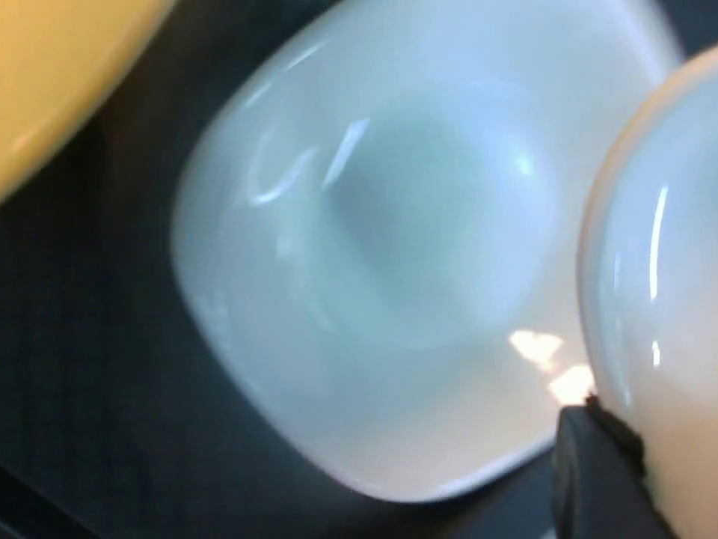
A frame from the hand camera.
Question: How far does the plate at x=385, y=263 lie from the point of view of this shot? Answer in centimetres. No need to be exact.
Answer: ~19 centimetres

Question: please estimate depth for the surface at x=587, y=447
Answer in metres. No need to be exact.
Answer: ~0.09 metres

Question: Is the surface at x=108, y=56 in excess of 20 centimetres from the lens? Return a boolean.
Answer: False

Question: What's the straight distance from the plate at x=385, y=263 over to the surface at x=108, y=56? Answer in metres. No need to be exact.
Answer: ~0.10 metres

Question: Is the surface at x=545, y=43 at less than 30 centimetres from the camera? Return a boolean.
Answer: True

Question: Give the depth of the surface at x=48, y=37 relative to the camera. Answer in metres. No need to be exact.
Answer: ~0.10 metres

